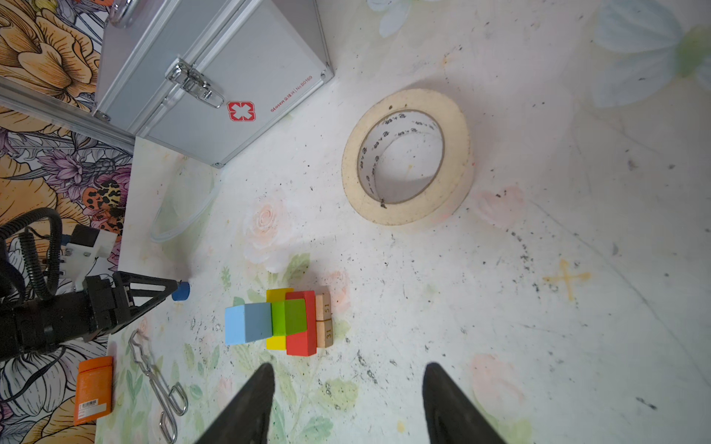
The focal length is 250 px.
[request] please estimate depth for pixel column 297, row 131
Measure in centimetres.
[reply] 34.3 cm.
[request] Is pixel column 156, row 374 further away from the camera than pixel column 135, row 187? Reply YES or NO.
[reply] NO.
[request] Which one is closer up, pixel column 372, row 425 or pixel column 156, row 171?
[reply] Pixel column 372, row 425.
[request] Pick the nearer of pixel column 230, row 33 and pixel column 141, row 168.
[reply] Pixel column 230, row 33.
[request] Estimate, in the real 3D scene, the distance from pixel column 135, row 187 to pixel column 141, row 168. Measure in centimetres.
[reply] 4.9 cm.
